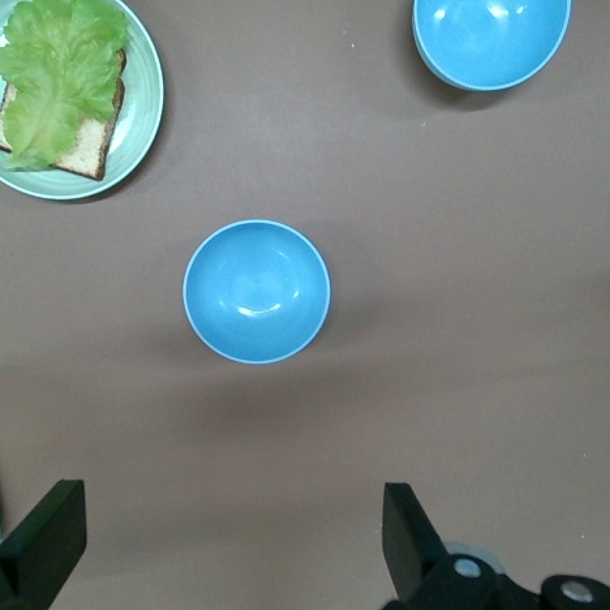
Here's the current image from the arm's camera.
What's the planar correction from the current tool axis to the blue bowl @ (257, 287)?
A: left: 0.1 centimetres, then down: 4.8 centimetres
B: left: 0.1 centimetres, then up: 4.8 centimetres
B
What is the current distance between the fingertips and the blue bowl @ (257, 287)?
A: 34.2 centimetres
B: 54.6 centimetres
A
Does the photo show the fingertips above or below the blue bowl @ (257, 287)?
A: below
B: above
A
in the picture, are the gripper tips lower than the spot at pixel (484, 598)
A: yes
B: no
B
